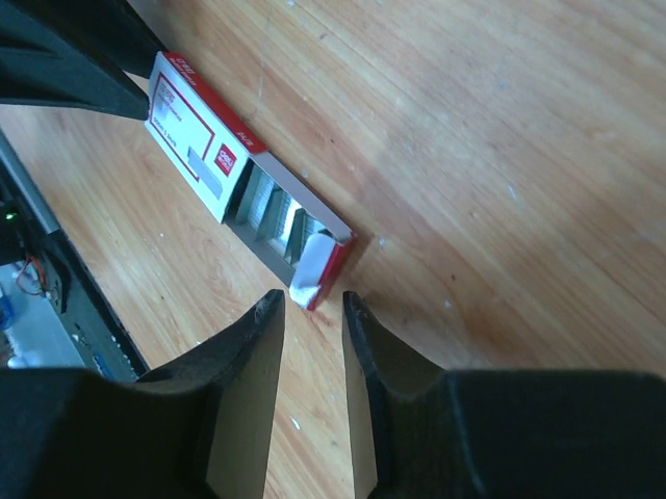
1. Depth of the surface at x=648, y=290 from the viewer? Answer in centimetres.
Roughly 9.1cm
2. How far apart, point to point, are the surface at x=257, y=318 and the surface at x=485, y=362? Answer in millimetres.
Roughly 71mm
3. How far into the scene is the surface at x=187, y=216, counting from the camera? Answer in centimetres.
Roughly 21.7cm
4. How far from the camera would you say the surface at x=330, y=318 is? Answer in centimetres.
Roughly 16.6cm
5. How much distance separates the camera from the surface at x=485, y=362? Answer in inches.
Roughly 4.9in
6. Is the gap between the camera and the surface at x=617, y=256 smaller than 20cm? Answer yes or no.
Yes
